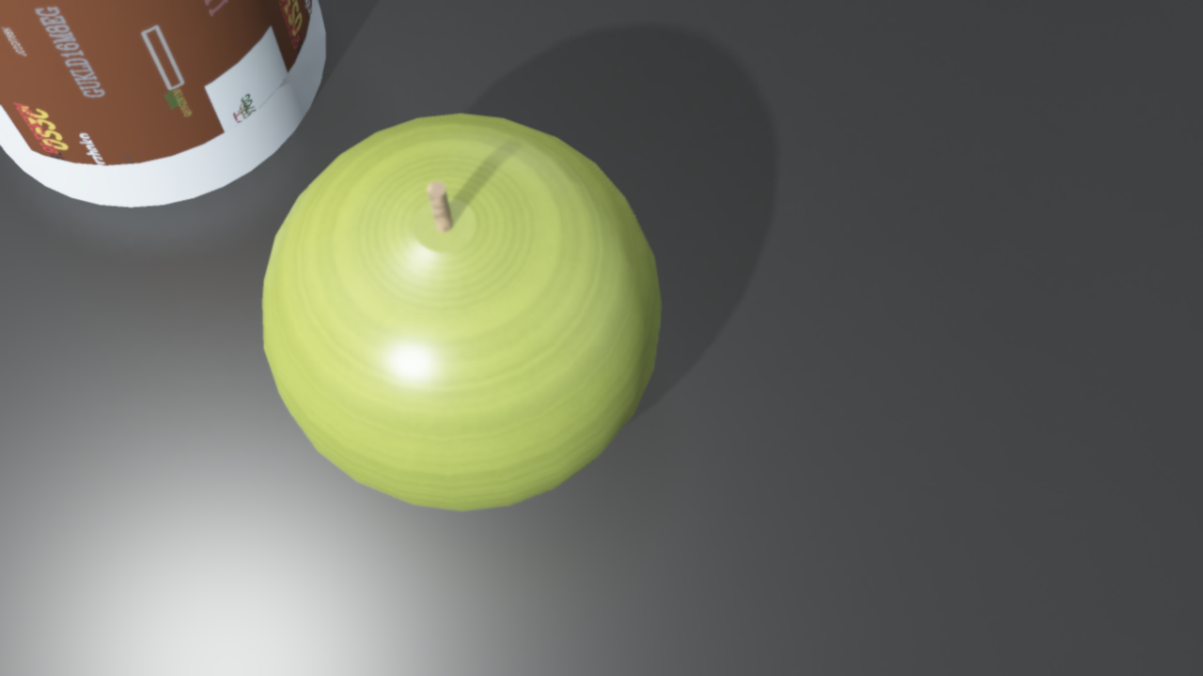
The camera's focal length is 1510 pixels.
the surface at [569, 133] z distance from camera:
28.9 cm.
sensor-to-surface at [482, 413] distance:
21.5 cm.
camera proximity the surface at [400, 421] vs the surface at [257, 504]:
The surface at [400, 421].
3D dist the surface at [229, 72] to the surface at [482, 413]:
8.8 cm.
